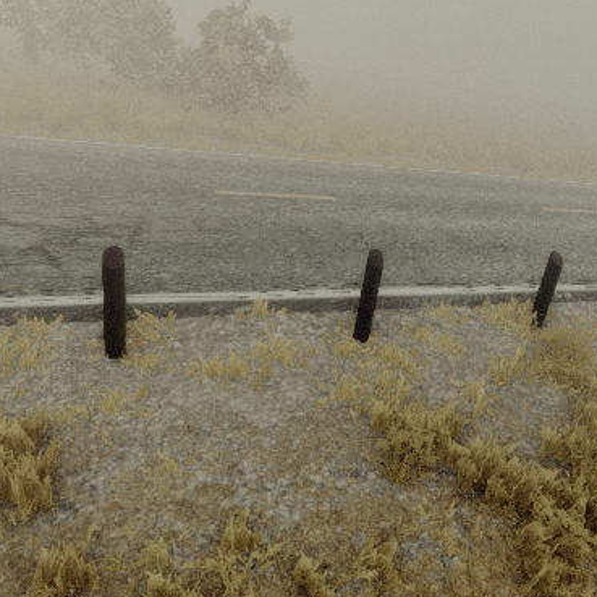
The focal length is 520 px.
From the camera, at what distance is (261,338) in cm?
573

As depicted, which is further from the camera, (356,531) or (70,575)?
(356,531)

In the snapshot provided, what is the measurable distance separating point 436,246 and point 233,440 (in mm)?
5260

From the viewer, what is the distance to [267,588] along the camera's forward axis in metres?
3.34

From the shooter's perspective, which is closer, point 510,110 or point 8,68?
point 8,68

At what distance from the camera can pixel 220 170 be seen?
421 inches

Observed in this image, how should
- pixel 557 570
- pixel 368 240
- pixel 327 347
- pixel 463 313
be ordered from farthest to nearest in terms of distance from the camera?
pixel 368 240 > pixel 463 313 > pixel 327 347 > pixel 557 570

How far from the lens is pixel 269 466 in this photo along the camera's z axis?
4152 millimetres

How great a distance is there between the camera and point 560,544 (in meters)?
3.66

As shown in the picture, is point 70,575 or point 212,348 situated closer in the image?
point 70,575

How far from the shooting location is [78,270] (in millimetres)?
6241

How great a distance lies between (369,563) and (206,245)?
4952mm

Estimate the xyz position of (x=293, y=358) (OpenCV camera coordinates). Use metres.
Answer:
(-0.02, 0.61, 5.48)

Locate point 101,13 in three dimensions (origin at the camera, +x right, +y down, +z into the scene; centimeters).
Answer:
(-629, -926, 1709)

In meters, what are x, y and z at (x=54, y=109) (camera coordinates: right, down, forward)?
(-6.17, -4.91, 13.85)

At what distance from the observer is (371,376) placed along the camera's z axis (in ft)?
17.5

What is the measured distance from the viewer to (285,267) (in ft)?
22.9

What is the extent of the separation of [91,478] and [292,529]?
4.80 feet

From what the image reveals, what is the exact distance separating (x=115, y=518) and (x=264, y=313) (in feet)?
9.17

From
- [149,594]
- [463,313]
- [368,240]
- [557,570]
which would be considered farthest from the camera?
[368,240]

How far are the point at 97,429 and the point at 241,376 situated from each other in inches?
51.1

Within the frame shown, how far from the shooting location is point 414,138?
18.3m
